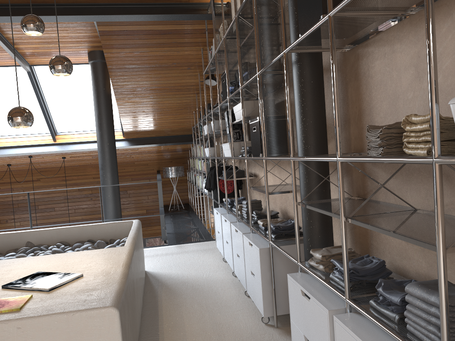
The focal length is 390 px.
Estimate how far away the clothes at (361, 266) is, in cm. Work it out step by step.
Endpoints: (338, 268), (385, 262)
Real size ~ 21.6 cm
Size in pixels = sqrt((385 - 338)**2 + (268 - 262)**2) = 47 px
Depth = focal length * real size / size in pixels = 390 * 21.6 / 47 = 179.2 cm
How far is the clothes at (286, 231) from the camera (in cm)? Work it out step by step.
Endpoints: (271, 232), (302, 229)
Real size ~ 22.2 cm
Size in pixels = sqrt((302 - 271)**2 + (232 - 229)**2) = 31 px
Depth = focal length * real size / size in pixels = 390 * 22.2 / 31 = 279.3 cm
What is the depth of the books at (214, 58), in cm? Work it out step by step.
Endpoints: (212, 50), (212, 65)
Real size ~ 18.4 cm
Size in pixels = 65 - 50 = 15 px
Depth = focal length * real size / size in pixels = 390 * 18.4 / 15 = 478.4 cm
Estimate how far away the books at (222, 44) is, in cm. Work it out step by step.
Endpoints: (216, 52), (232, 39)
Real size ~ 22.7 cm
Size in pixels = sqrt((232 - 216)**2 + (52 - 39)**2) = 21 px
Depth = focal length * real size / size in pixels = 390 * 22.7 / 21 = 421.6 cm
